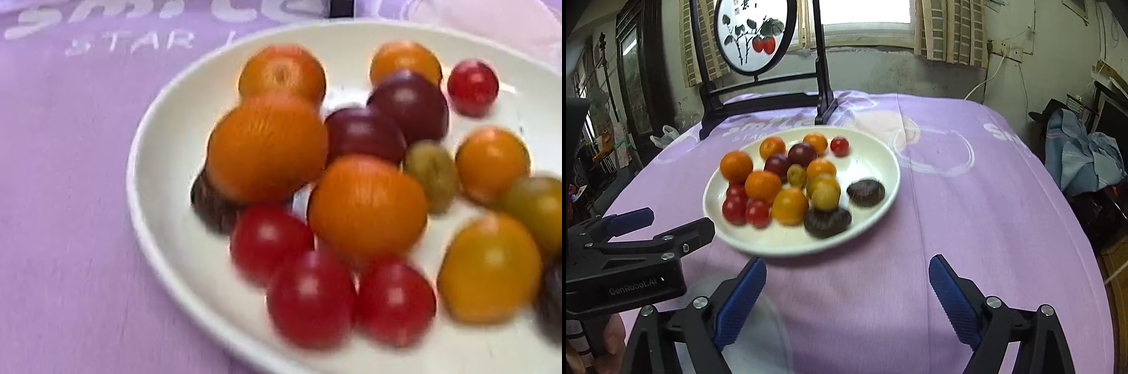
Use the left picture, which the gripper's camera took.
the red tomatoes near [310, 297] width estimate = 2.9cm
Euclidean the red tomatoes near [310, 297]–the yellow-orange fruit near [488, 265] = 6.3cm
